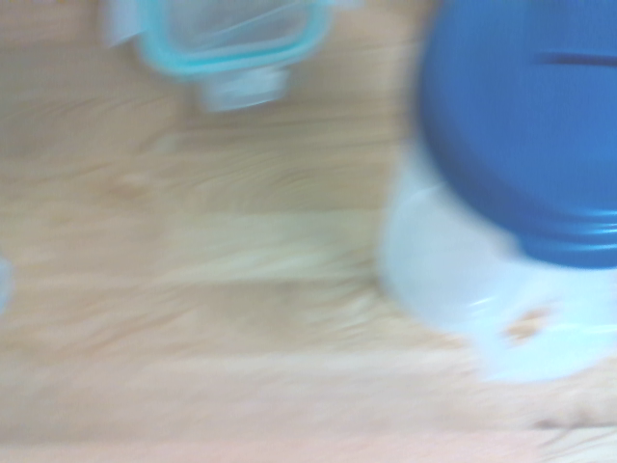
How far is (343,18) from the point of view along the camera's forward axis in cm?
48.2

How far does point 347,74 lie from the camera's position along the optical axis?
46.4 cm

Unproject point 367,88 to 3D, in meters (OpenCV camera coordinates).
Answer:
(0.046, -0.108, 0.460)

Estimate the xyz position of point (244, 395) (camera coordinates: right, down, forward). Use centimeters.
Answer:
(-4.2, 11.0, 38.1)

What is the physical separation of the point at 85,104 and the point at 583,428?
0.421m

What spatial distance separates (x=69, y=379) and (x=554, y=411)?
1.027 ft

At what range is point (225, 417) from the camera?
1.235 feet

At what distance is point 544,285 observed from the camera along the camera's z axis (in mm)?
401

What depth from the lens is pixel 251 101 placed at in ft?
1.419

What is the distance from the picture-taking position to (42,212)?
0.428 meters

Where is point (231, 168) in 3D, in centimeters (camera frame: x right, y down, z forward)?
(-5.8, -4.3, 43.8)

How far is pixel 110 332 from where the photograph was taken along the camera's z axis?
0.397 m

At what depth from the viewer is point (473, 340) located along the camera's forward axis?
391 mm

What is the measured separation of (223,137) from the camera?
0.447 metres

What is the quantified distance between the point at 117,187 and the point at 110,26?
0.143 meters

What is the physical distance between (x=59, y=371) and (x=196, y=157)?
17.6cm

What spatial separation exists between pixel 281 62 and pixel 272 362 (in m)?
0.213

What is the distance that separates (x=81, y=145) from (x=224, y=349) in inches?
7.60
